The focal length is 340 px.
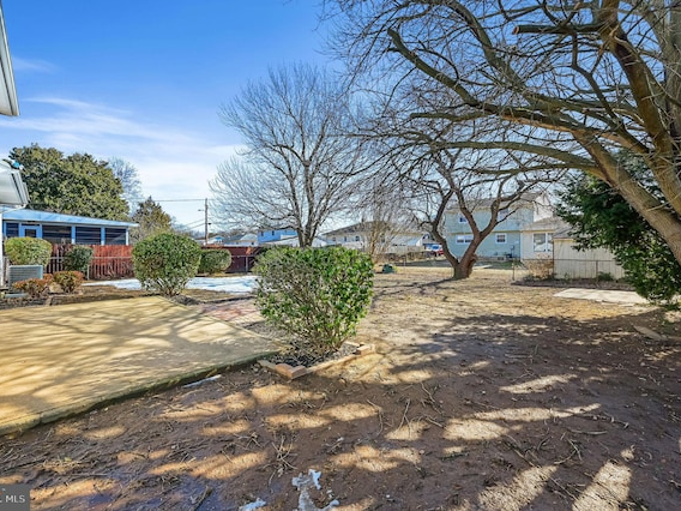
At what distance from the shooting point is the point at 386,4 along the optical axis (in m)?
4.15

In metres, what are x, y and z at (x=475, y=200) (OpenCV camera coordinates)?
(4.82, -1.96, 12.35)

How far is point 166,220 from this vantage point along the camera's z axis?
30.0m

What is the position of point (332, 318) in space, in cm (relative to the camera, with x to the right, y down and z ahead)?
(-10, 76, 410)

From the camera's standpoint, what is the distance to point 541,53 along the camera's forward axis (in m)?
3.63

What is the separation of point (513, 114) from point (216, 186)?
1196 centimetres

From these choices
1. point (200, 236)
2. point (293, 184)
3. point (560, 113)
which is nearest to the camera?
point (560, 113)

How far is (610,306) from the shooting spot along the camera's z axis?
28.1 feet

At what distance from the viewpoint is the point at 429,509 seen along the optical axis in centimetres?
190

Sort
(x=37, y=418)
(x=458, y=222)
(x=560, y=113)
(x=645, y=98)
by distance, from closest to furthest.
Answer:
(x=37, y=418), (x=645, y=98), (x=560, y=113), (x=458, y=222)

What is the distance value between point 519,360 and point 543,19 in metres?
4.16

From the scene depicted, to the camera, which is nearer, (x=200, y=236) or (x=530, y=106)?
(x=530, y=106)

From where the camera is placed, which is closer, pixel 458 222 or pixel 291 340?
pixel 291 340

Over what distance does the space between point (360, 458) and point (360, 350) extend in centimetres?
212

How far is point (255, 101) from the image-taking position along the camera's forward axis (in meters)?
12.4

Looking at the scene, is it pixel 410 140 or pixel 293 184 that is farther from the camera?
pixel 293 184

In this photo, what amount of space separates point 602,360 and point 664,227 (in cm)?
193

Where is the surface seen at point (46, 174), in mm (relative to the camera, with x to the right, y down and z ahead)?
(-19277, -5291, 21635)

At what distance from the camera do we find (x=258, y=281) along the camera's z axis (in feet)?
14.7

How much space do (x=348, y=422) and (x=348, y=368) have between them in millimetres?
1204

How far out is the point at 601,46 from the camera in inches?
135

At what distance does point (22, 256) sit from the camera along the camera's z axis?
39.3 feet

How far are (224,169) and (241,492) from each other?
13069mm
